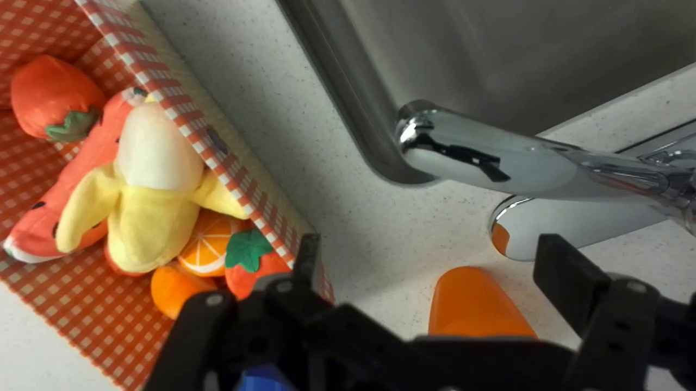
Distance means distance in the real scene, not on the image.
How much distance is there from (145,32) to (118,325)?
0.214m

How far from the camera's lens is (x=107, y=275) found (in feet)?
1.024

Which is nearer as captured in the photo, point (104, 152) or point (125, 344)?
point (104, 152)

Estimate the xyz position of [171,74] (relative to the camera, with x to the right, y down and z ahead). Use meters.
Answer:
(-0.105, -0.072, 0.236)

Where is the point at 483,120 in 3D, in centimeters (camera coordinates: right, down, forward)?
(10.0, -5.7, 29.7)

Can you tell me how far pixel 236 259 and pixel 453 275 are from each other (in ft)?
0.576

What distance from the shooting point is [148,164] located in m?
0.231

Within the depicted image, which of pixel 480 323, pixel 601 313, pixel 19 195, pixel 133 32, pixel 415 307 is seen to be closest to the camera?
pixel 601 313

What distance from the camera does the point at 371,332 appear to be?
0.089 meters

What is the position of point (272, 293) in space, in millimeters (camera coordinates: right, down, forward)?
(-22, 27, 112)

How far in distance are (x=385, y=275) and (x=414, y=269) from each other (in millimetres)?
25

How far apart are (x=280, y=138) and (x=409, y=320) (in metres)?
0.203

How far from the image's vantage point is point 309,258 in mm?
135

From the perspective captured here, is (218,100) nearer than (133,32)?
No

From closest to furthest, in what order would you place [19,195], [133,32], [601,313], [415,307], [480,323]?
[601,313] < [133,32] < [480,323] < [19,195] < [415,307]

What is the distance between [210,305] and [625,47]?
310 millimetres

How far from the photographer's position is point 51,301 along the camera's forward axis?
0.905 feet

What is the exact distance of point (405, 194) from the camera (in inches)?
12.54

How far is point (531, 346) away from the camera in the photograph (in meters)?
0.094

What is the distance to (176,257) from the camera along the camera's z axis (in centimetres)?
30.1

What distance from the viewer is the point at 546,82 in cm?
28.5

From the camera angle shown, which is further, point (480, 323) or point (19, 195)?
point (19, 195)

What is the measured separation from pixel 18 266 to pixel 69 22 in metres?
0.165
